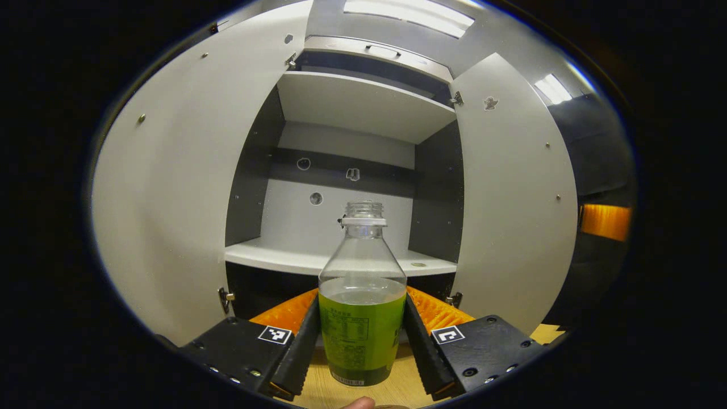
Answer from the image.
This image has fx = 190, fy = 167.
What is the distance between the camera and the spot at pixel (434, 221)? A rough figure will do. 480 millimetres
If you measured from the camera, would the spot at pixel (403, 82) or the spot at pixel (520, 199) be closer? The spot at pixel (520, 199)
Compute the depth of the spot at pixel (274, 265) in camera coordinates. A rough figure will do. 243 millimetres
